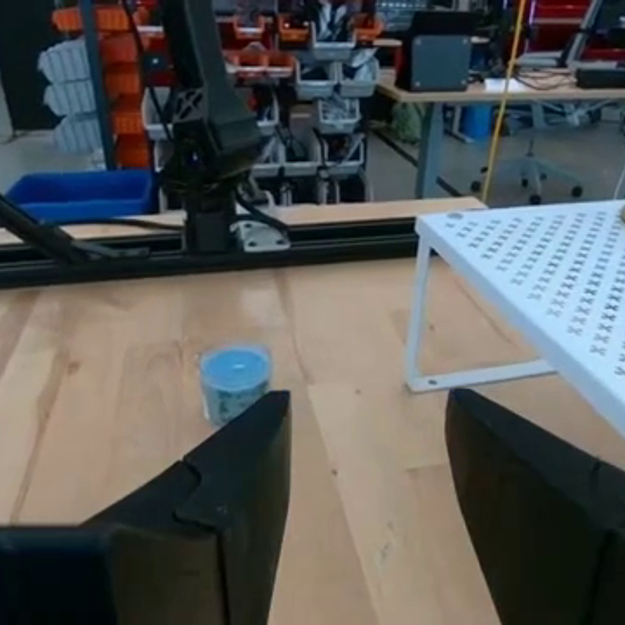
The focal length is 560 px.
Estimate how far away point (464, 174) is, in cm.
357.2
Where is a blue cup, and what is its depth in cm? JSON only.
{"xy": [233, 377], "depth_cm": 38.4}
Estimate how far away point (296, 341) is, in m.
0.49
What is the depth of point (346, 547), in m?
0.31
